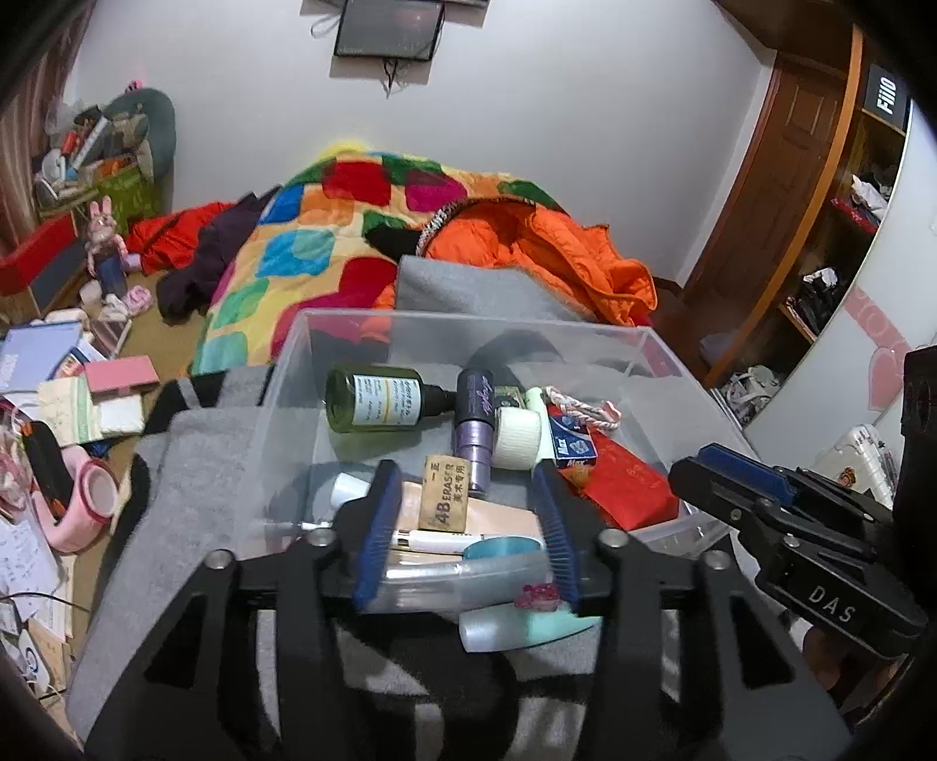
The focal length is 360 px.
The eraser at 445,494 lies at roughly 17.9 cm from the camera.
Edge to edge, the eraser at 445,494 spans 2.4 cm.
